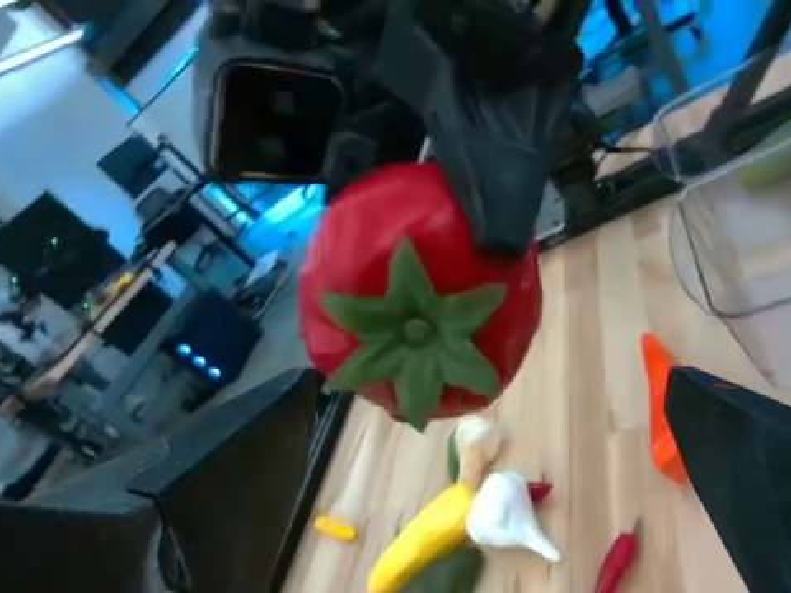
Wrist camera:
Hey, how wide's the red tomato in inches? Return JSON.
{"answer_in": 2.4}
i need the depth for the green stem star
Use inches. Return JSON.
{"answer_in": 5.0}
What is the distance between the camera and the red tomato in inches? Return JSON.
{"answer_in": 5.0}
What's the distance between the green stem star at (412, 326) and the red tomato at (394, 213) in inches? Return JSON.
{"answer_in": 1.1}
